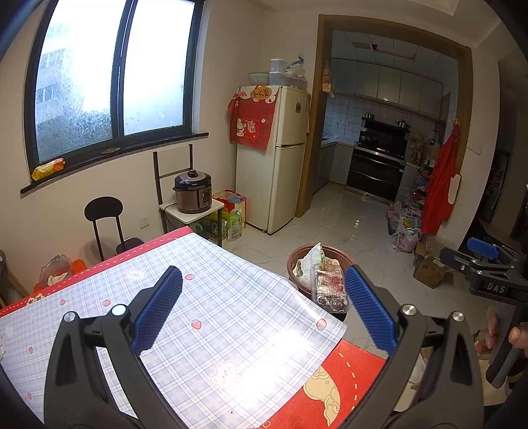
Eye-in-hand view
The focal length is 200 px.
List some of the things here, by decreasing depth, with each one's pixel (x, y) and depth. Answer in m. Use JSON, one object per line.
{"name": "black oven", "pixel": [376, 136], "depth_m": 3.012}
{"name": "black oven", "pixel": [379, 174], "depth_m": 2.897}
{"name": "white refrigerator", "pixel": [269, 180], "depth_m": 1.767}
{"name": "white chair", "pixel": [168, 164], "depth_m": 1.456}
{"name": "clear plastic food container", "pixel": [277, 78], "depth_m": 1.396}
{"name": "cardboard box", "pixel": [429, 270], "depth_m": 1.383}
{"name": "clear plastic food container", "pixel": [277, 65], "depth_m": 1.344}
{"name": "electric pressure cooker", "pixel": [192, 188], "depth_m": 1.305}
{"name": "black folding chair", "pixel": [101, 207], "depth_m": 0.823}
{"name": "brown plastic bucket", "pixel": [345, 261], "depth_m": 0.715}

